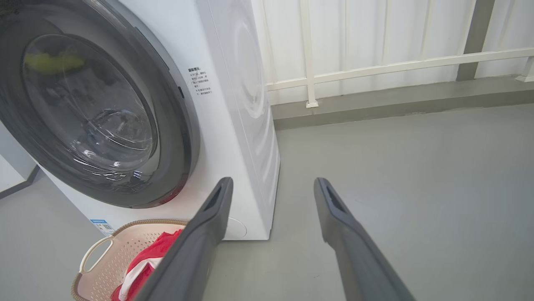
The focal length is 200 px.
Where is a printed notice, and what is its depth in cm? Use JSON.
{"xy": [197, 74], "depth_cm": 33.4}
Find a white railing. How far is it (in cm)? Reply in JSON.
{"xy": [362, 72], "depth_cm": 100.6}
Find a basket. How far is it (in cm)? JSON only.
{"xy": [97, 281], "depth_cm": 48.1}
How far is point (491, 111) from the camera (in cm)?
90.3
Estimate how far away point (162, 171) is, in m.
0.41
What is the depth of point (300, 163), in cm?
86.1
